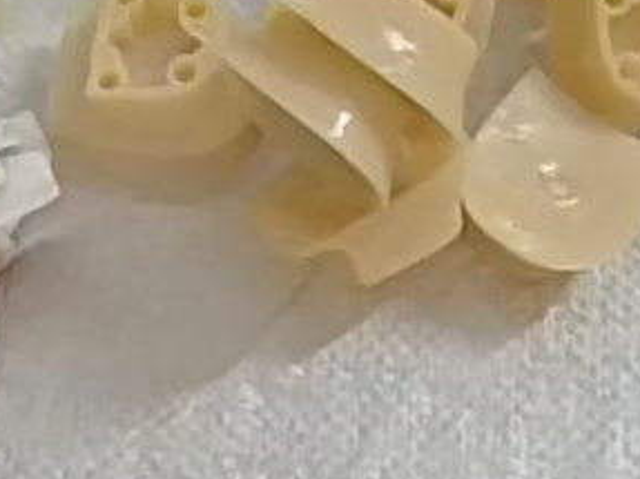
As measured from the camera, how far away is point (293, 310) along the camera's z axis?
29.6 cm

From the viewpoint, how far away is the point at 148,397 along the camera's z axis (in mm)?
284

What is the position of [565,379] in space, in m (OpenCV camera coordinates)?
(0.052, 0.030, 0.296)

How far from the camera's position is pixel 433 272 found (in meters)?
0.304

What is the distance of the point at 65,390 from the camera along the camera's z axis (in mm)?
282

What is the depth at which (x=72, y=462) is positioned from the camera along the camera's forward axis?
10.83 inches

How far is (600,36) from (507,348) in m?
0.072

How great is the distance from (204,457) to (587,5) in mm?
131

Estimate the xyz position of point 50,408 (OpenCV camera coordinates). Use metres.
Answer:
(-0.057, 0.036, 0.280)

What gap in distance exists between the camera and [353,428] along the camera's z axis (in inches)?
11.28

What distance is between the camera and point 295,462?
0.923ft

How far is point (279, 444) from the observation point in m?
0.282

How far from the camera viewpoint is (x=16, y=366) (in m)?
0.283

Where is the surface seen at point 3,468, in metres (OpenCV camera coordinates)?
(-0.066, 0.048, 0.273)

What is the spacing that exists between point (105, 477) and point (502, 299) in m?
0.096
